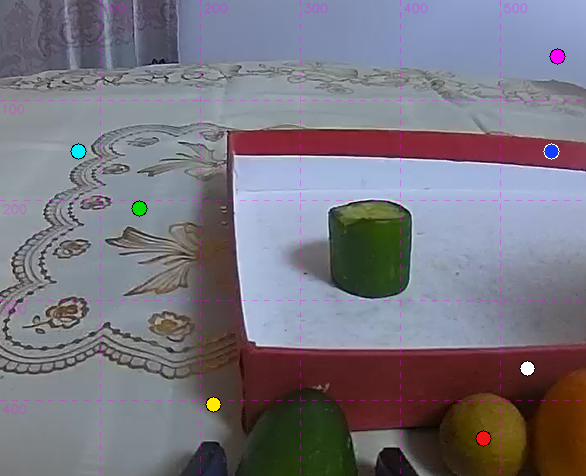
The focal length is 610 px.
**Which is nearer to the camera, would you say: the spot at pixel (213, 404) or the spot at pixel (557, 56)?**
The spot at pixel (213, 404)

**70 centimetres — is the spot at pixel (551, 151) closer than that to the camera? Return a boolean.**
True

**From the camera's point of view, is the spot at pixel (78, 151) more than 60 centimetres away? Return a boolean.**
False

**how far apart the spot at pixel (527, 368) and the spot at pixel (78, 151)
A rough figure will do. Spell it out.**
Thirty-three centimetres

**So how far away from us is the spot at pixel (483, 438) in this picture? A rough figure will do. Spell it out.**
Fifteen centimetres

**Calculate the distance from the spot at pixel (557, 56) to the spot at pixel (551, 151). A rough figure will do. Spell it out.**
Eighty-six centimetres

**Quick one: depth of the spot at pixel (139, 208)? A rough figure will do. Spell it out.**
Thirty-one centimetres

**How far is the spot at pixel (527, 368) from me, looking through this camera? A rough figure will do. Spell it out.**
Sixteen centimetres

